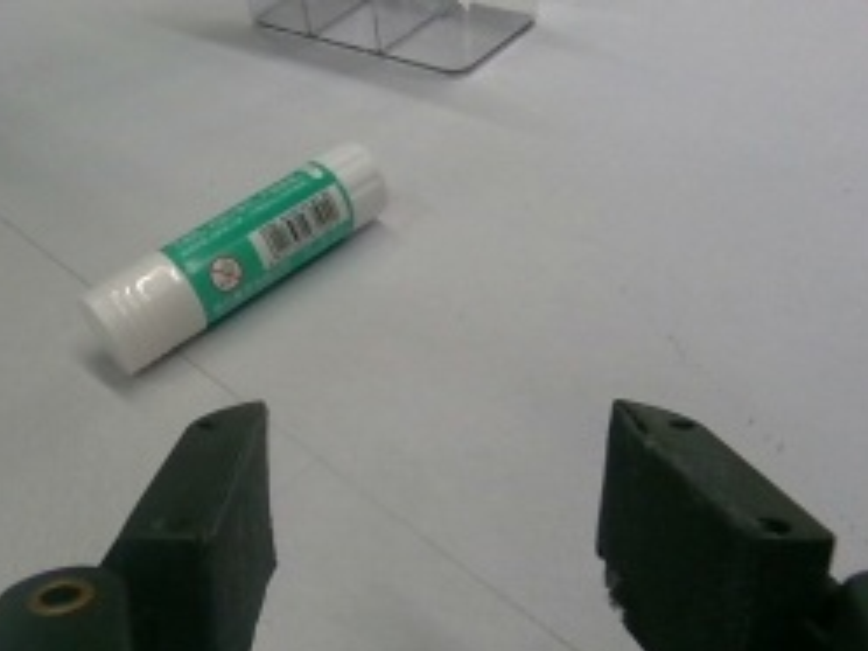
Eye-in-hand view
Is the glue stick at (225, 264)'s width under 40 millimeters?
Yes.

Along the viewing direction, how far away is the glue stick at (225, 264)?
8.3 inches.

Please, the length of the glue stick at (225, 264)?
3.8 inches.

